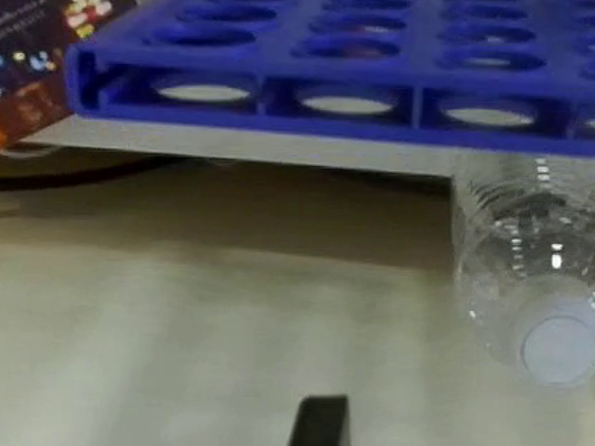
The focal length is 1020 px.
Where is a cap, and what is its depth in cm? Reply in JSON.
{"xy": [559, 329], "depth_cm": 31.5}
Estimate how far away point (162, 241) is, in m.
0.515
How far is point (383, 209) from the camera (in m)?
0.584
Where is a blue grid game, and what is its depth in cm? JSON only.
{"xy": [317, 39], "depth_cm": 25.2}
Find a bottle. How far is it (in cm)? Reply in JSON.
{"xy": [539, 239], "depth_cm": 34.8}
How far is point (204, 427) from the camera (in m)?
0.382
